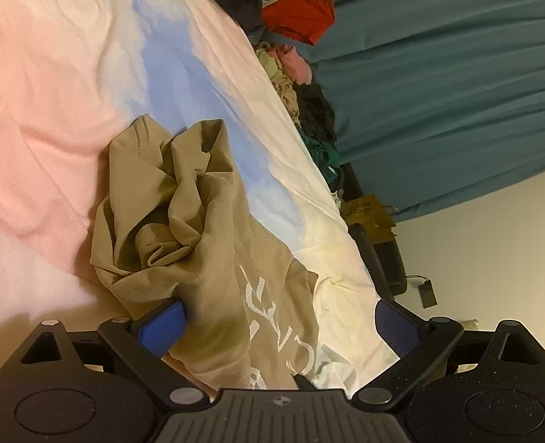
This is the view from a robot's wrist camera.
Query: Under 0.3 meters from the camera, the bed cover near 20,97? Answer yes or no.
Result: Yes.
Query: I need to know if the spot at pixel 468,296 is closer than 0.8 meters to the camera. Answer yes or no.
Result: No.
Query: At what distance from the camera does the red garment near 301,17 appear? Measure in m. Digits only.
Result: 1.079
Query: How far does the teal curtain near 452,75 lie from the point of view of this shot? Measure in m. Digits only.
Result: 1.475
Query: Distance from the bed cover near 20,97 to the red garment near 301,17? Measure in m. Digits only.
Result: 1.229
